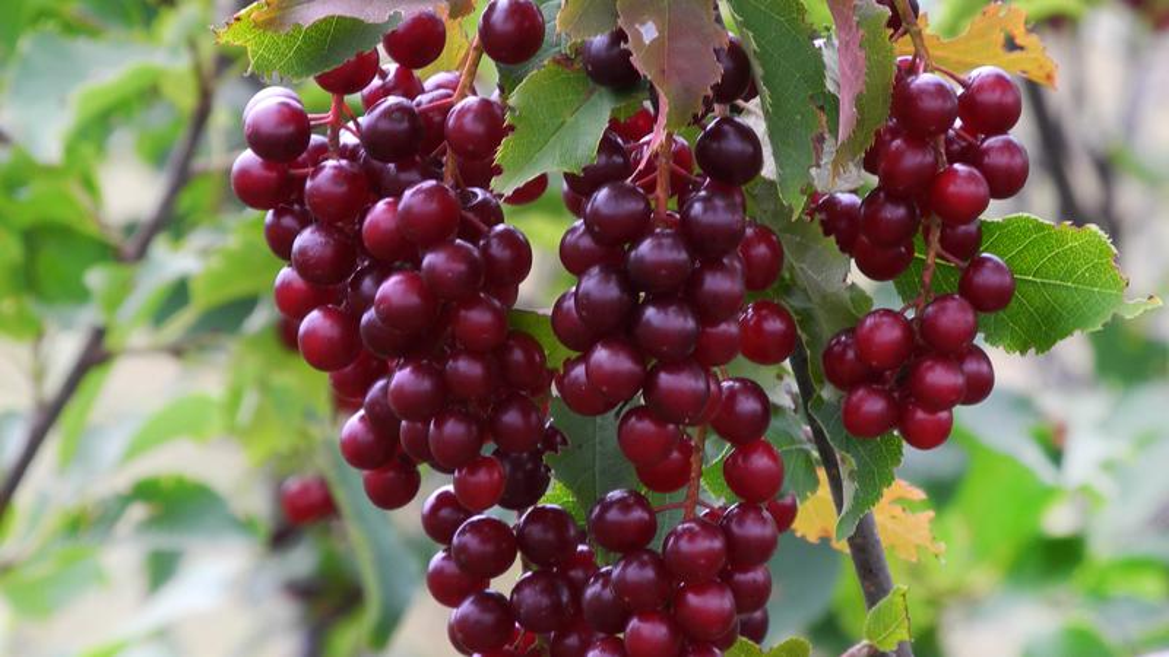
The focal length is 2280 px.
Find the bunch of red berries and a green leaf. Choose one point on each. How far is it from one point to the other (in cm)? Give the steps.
Bunch of red berries: at (881, 231), depth: about 33.7 cm
Green leaf: at (1042, 282), depth: about 35.7 cm
Difference across the image: about 2.9 cm
Depth difference = 35.7 - 33.7 = 2.0 cm
Total distance = sqrt(difference across the image^2 + depth difference^2) = sqrt(2.9^2 + 2.0^2) = 3.5 cm
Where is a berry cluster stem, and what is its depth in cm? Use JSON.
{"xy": [462, 94], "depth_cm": 33.9}
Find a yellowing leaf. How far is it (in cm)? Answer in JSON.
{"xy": [886, 514], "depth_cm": 39.0}
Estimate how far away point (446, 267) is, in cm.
32.3
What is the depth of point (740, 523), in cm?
33.5
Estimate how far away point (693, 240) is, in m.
0.323
